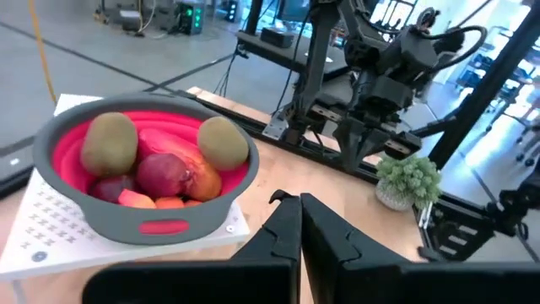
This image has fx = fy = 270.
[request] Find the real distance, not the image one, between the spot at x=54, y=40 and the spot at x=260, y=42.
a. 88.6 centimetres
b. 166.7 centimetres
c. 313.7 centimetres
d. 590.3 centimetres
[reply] c
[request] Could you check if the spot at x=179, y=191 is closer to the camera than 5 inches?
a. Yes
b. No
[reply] b
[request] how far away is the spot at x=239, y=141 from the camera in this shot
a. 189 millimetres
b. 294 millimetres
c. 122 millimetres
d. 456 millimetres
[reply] b
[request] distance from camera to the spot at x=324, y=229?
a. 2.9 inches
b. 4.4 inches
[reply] a
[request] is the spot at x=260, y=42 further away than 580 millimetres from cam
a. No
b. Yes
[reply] b
